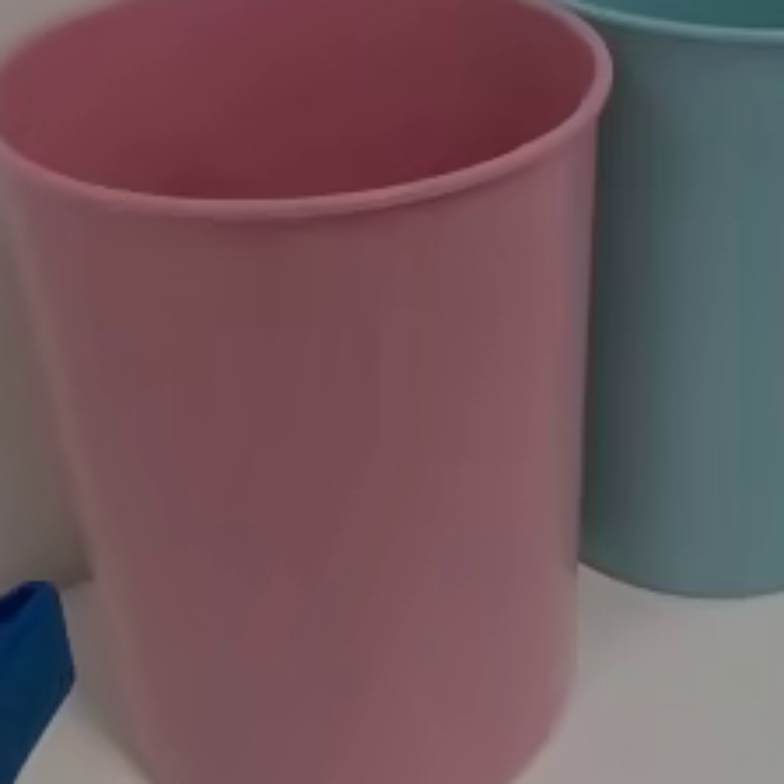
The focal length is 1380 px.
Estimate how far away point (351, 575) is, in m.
0.36
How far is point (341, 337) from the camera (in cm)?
32.1
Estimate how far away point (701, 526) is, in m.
0.49
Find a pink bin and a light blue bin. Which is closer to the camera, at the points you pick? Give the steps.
Pink bin: at (309, 330), depth ≈ 31.8 cm
Light blue bin: at (778, 127), depth ≈ 40.9 cm
Compare the depths: 31.8 < 40.9
Closer to the camera: pink bin
